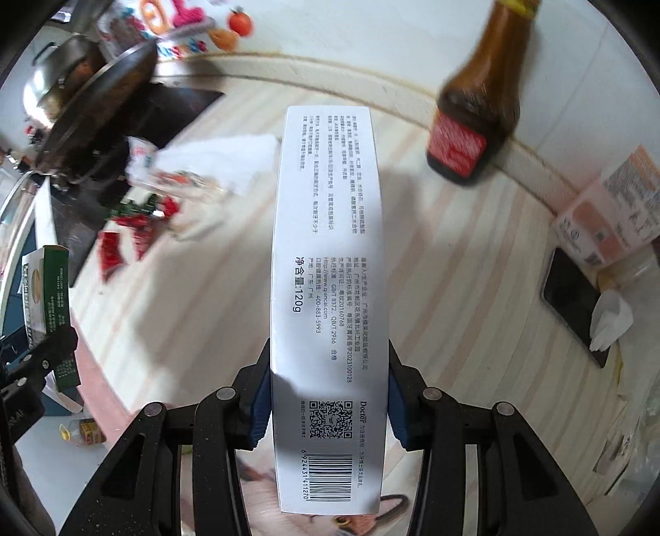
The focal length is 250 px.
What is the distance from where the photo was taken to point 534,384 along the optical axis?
0.17 meters

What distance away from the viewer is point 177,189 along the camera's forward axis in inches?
9.95

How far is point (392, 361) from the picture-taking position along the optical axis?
9.5 centimetres

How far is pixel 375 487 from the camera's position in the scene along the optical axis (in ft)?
0.27

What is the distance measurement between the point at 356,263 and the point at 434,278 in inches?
5.21

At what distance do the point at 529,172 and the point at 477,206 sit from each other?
104mm

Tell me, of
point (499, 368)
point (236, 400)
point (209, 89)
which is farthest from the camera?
point (209, 89)

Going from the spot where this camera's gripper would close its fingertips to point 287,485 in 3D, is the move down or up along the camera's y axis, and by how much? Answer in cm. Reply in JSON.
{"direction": "down", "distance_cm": 5.1}

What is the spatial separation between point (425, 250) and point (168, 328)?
0.25 meters

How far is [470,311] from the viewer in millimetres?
194

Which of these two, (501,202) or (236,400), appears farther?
(501,202)

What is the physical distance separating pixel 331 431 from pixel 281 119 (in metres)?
0.32

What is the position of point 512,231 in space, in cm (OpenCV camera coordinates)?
(19.0, -4.9, 20.9)

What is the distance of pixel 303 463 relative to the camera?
0.08 metres

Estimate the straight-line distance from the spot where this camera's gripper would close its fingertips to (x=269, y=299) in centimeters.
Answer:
9.9

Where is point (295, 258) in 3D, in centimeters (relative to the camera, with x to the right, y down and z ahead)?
(-1.3, -0.8, 10.0)

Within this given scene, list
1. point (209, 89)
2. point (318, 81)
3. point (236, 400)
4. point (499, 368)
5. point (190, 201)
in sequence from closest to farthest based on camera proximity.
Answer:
1. point (236, 400)
2. point (499, 368)
3. point (190, 201)
4. point (318, 81)
5. point (209, 89)

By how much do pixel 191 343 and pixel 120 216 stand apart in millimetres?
195

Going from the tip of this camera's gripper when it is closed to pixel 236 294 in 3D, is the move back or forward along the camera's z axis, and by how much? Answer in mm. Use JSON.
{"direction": "forward", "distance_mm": 86}

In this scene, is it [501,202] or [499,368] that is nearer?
[499,368]

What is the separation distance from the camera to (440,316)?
19.6cm

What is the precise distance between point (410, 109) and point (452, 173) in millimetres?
111

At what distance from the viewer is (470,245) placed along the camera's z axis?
0.688 ft

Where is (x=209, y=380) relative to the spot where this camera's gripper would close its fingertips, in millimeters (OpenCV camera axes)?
(-106, 53, 66)

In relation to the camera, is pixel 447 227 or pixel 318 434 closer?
pixel 318 434

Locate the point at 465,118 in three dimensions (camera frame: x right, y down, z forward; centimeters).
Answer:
(11.7, -13.6, 16.1)

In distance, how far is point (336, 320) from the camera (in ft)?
0.31
